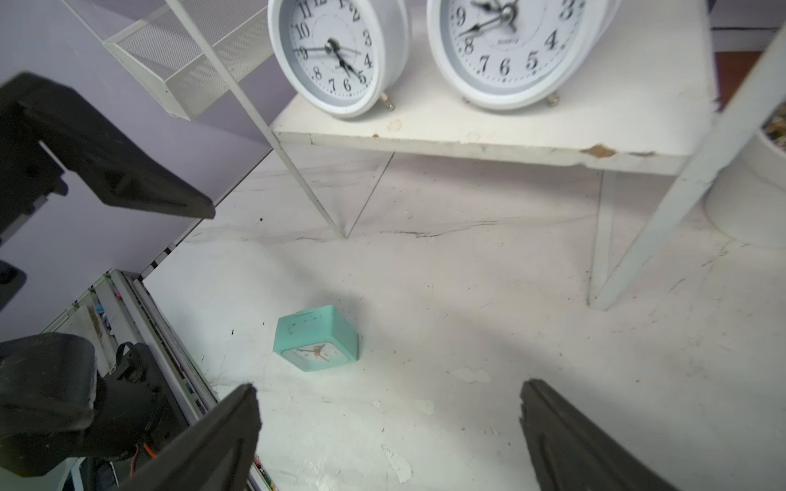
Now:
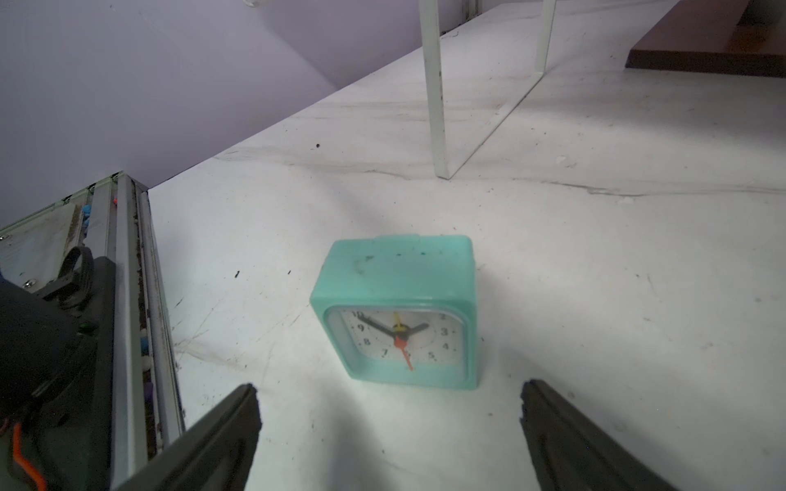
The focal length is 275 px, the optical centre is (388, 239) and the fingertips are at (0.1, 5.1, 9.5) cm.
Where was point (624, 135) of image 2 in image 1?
[441, 188]
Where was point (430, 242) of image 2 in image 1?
[317, 311]
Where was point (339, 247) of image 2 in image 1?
[281, 321]
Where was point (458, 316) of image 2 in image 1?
[332, 343]
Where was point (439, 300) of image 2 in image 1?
[321, 339]
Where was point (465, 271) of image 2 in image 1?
[330, 324]
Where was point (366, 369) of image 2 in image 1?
[310, 366]
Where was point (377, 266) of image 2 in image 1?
[297, 328]
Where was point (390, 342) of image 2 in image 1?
[314, 354]
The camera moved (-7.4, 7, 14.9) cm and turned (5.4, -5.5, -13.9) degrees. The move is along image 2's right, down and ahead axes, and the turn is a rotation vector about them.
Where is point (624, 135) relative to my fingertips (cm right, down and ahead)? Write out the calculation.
Same point in image 1: (441, 188)
Lens distortion: small
Corrected for the turn = (441, 188) rotated by (-5.4, 5.5, 13.9) degrees = (476, 231)
Parallax in x = 476 - 624 = -148 px
Pixels from centre = 476 - 388 = 88 px
Depth = (focal length · move right - pixels from centre · move ahead) / parallax = (275 · (-7.4) - 88 · 14.9) / (-148) = (-2035 - 1311.2) / (-148) = -3346.2 / (-148) = 22.6 cm
Right of the camera ≈ 19.5 cm
Down from the camera ≈ -8.0 cm
From the fingertips = (right, down, depth) - fingertips = (19.5, -8.0, 22.6) - (0.1, 5.1, 9.5) = (19.4, -13.1, 13.1) cm
Is that point where the fingertips would close? no
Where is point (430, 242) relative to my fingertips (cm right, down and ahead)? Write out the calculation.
Same point in image 1: (317, 311)
Lens distortion: small
Corrected for the turn = (317, 311) rotated by (-5.4, 5.5, 13.9) degrees = (325, 321)
Parallax in x = 325 - 430 = -105 px
Pixels from centre = 325 - 388 = -63 px
Depth = (focal length · move right - pixels from centre · move ahead) / parallax = (275 · (-7.4) - (-63) · 14.9) / (-105) = (-2035 - (-938.7)) / (-105) = -1096.3 / (-105) = 10.4 cm
Right of the camera = (x - centre x) · depth / focal length = (430 - 388) · 10.4 / 275 = 1.6 cm
Down from the camera = (y - centre y) · depth / focal length = (242 - 239) · 10.4 / 275 = 0.1 cm
From the fingertips = (right, down, depth) - fingertips = (1.6, 0.1, 10.4) - (0.1, 5.1, 9.5) = (1.5, -5.0, 0.9) cm
Is that point where the fingertips would close? no
